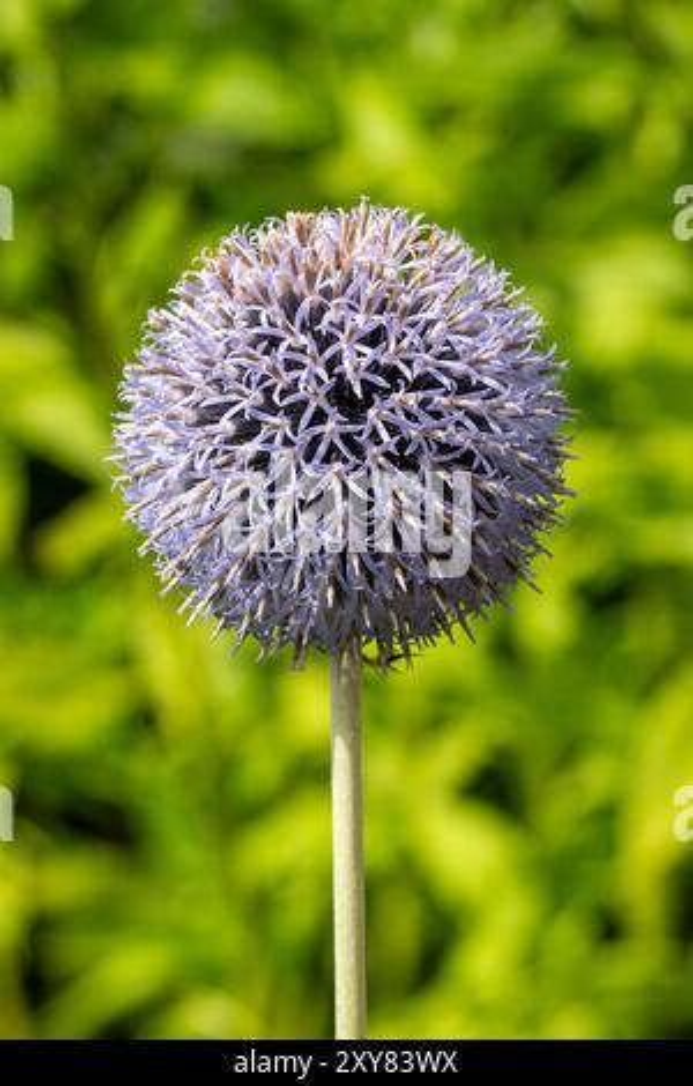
width across the purple spiky florets: 4.5 centimetres
line length the purple spiky florets seen at (329, 414) to the upright stem seen at (349, 846): 4.4 centimetres
